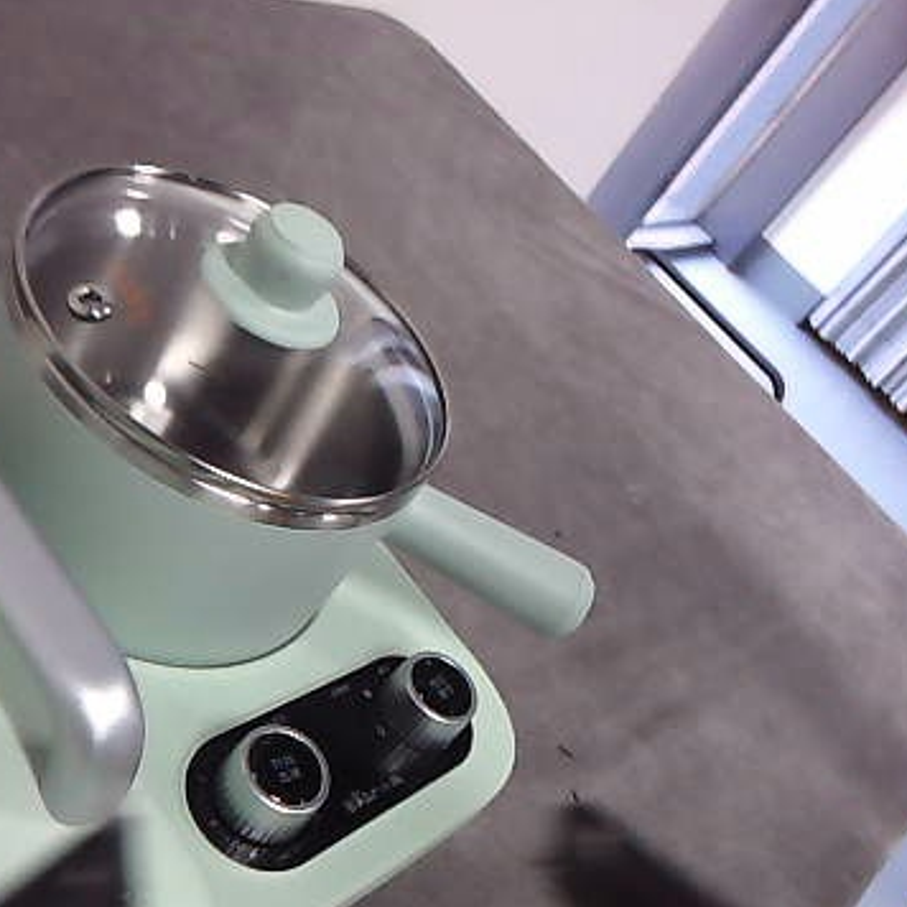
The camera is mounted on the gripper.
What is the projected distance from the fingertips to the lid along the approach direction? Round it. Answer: 26 cm
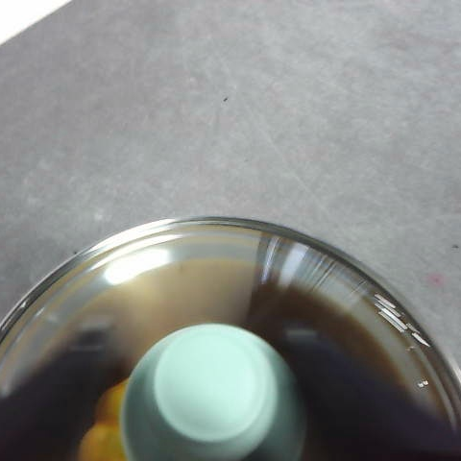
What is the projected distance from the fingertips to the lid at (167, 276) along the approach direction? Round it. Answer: 6 cm
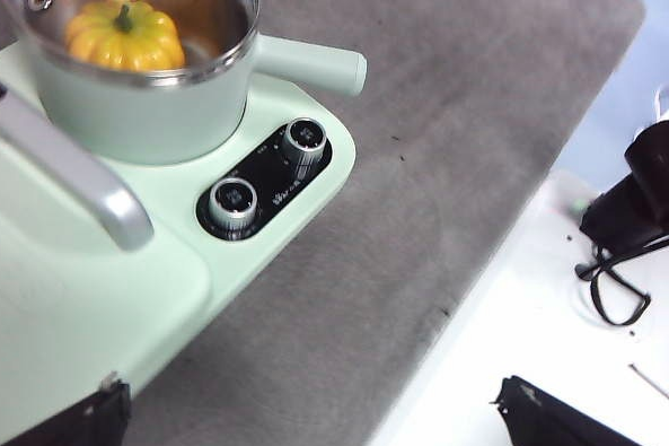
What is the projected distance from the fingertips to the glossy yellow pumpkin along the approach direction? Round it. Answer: 28 cm
